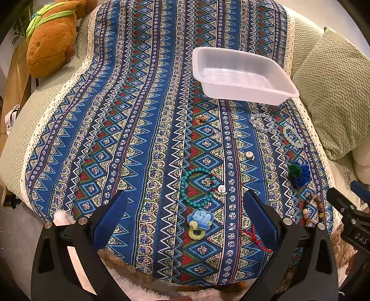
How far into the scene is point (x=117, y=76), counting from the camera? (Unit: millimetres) 389
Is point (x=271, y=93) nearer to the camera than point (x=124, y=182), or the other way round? point (x=124, y=182)
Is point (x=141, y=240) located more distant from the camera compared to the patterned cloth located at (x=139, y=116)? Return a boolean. false
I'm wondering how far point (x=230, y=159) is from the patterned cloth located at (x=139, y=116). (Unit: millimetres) 219
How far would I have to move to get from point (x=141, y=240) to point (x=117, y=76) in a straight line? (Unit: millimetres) 463
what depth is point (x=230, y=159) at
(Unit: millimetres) 245
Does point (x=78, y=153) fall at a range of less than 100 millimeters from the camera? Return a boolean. false
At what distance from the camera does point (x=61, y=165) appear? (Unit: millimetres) 231
